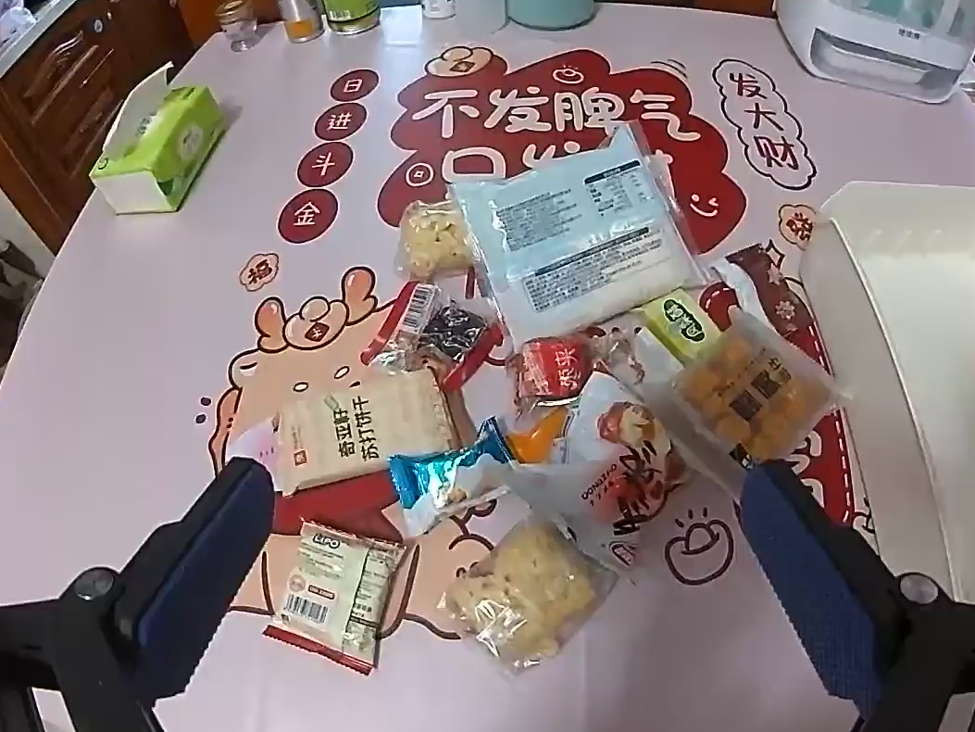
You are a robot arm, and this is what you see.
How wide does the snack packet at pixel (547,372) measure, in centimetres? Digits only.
4.9
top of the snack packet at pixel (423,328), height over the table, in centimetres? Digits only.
1.7
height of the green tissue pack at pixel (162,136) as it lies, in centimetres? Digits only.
8.6
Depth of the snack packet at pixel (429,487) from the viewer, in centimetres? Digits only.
32.3
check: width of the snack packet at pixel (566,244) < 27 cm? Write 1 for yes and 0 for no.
1
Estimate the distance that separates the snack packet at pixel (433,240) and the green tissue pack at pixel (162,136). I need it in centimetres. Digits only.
30.2
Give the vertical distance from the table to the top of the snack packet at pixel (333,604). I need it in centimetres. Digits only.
1.7
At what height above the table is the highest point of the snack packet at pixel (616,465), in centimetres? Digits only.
6.5
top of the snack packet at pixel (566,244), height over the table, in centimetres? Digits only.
7.8
